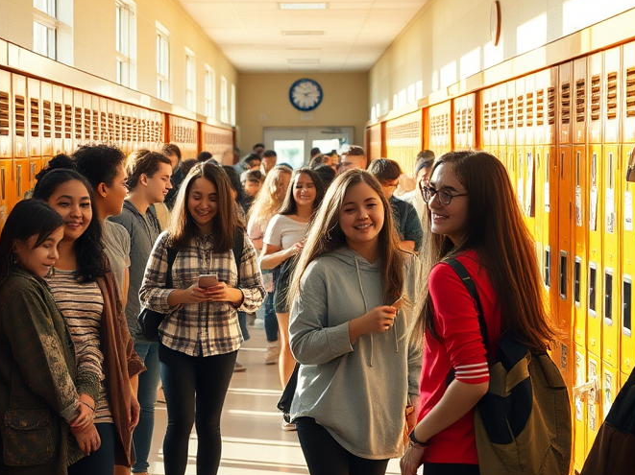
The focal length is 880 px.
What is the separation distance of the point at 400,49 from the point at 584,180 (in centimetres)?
936

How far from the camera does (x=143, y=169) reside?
13.3 ft

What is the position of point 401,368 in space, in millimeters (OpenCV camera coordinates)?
(257, 402, 2713)

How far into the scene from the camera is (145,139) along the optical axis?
7.51m

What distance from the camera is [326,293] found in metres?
2.68

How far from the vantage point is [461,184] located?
217 cm

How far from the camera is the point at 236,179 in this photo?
19.2 ft

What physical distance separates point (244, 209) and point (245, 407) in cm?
190

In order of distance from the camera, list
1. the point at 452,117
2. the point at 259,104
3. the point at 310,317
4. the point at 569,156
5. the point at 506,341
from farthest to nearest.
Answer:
1. the point at 259,104
2. the point at 452,117
3. the point at 569,156
4. the point at 310,317
5. the point at 506,341

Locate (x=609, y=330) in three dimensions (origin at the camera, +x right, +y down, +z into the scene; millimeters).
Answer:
(1016, 324, 3057)

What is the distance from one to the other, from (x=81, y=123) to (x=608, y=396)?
3279 mm

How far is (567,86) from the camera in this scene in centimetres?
354

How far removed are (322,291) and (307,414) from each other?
0.37 m

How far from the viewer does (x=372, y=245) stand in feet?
9.10

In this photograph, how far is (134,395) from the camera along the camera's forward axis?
332 cm

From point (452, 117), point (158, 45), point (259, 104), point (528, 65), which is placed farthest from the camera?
point (259, 104)

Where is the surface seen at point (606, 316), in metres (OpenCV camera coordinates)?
(1.02, 0.28, 3.09)

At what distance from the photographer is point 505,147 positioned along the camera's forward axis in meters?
4.81

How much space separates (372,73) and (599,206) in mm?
14692

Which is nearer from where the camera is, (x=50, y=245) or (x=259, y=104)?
(x=50, y=245)

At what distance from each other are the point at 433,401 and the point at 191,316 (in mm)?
1538

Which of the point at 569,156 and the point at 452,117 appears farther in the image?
the point at 452,117
